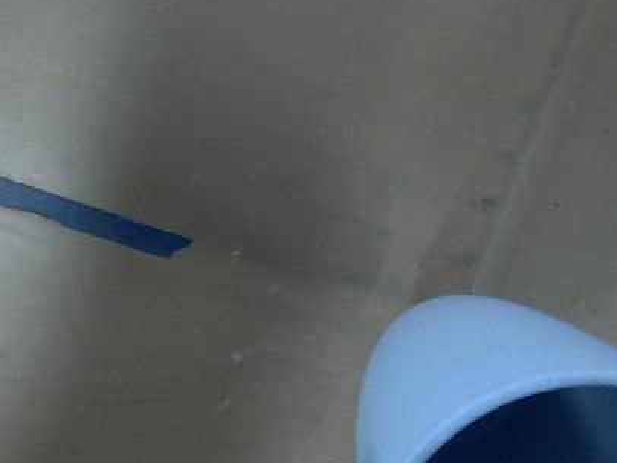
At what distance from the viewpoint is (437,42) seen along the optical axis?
9.96 inches

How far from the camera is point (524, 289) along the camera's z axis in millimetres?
272

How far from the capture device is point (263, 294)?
0.878 ft

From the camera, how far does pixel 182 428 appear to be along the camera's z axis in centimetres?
27.6

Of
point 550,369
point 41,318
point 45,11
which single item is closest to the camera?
point 550,369

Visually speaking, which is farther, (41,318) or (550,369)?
(41,318)

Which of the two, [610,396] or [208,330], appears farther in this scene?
[208,330]

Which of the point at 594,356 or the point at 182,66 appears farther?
the point at 182,66

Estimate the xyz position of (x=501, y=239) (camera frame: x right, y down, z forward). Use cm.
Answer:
(7.4, 0.3, 26.8)

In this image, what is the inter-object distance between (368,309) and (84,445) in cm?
12.3

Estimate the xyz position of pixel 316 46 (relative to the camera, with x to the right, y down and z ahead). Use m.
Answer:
(0.003, -0.065, 0.251)

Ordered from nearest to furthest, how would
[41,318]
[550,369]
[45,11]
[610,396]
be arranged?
[550,369] → [610,396] → [45,11] → [41,318]

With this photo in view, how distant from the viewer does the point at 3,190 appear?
255 mm

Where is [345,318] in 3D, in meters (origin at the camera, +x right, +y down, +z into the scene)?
(0.014, 0.034, 0.271)

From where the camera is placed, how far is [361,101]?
0.839ft

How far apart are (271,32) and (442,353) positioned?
0.446ft

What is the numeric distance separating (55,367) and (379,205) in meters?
0.137

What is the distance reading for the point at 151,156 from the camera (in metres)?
0.256

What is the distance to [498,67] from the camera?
256 millimetres

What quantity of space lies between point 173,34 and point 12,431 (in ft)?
0.533

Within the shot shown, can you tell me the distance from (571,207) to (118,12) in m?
0.179

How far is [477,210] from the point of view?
265mm
